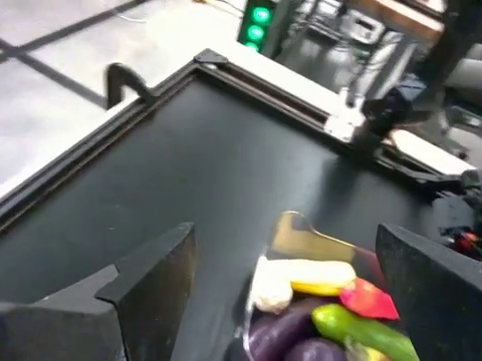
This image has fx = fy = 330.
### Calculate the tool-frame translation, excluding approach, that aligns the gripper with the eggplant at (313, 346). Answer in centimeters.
right: 4.2cm / down: 20.8cm

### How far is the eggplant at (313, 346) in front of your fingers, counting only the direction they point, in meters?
0.152m

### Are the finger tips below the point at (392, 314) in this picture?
no

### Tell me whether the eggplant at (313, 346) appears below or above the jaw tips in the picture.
below

